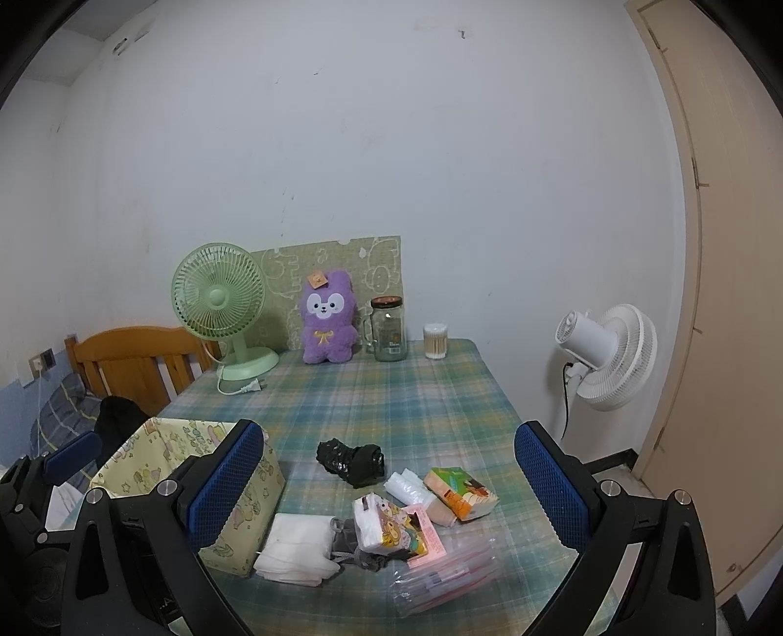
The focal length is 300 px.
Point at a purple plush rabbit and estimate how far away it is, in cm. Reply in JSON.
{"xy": [327, 307], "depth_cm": 69.1}
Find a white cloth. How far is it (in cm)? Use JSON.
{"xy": [297, 548], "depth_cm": 22.4}
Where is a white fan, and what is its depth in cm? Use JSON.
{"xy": [615, 347], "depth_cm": 58.8}
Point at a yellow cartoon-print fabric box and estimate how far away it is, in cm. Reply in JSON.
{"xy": [161, 444], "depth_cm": 31.7}
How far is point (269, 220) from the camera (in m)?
0.70
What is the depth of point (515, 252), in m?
0.73
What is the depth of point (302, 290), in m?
0.76
